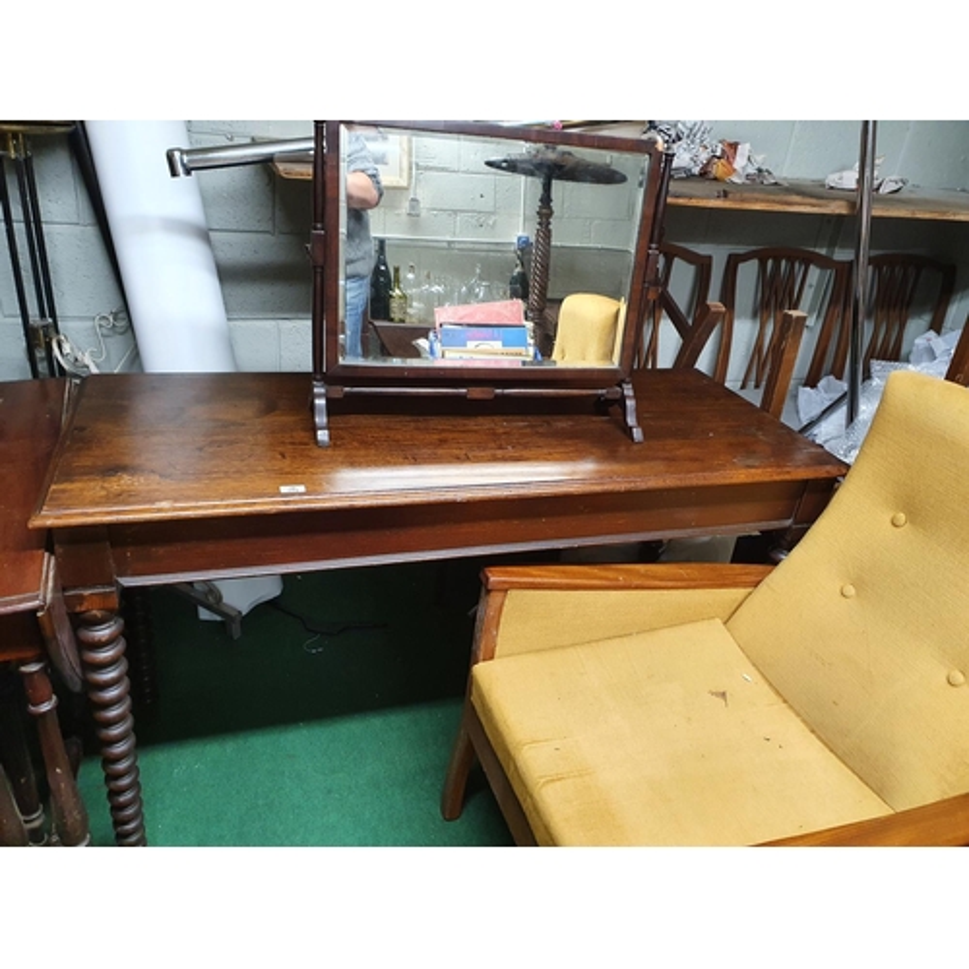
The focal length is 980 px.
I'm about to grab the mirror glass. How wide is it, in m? 0.4
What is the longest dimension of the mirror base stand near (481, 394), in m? 0.5
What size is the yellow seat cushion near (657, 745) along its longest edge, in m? 0.6
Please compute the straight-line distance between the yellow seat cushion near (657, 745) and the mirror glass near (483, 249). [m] 0.8
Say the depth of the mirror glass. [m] 1.5
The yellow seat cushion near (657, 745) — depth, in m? 1.4
